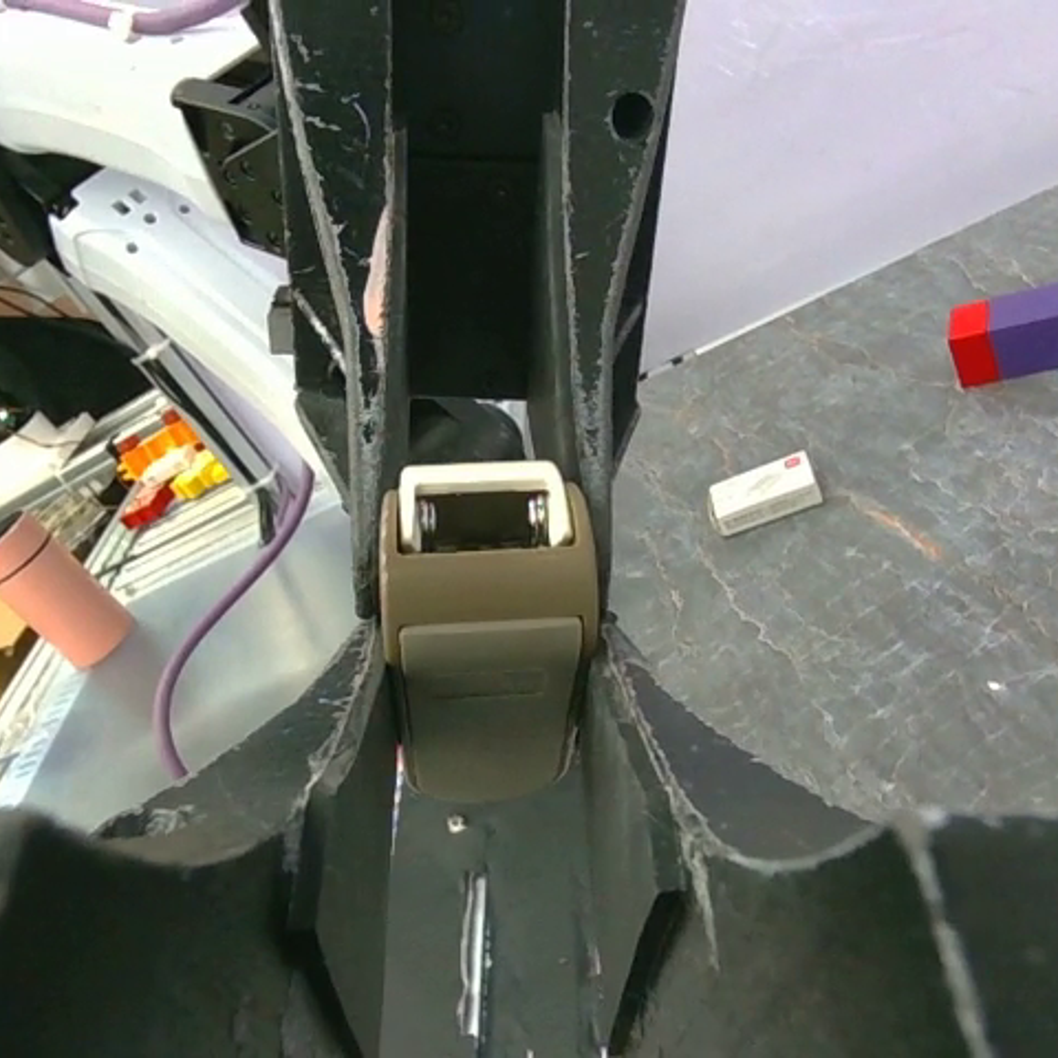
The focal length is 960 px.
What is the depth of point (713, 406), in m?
0.625
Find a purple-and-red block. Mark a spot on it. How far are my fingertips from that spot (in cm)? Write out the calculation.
Where the fingertips would meet: at (494, 639), depth ≈ 15.0 cm
Purple-and-red block: at (1019, 336), depth ≈ 47.7 cm
Ahead = object depth − fingertip depth = 47.7 − 15.0 = 32.7 cm
Right of the fingertips ≈ 26.1 cm
Down from the fingertips ≈ -11.5 cm
Total distance = √(ahead² + right² + down²) = √(32.7² + 26.1² + (-11.5)²) = 43.4 cm
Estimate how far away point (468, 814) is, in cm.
45.1
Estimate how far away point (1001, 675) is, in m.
0.369
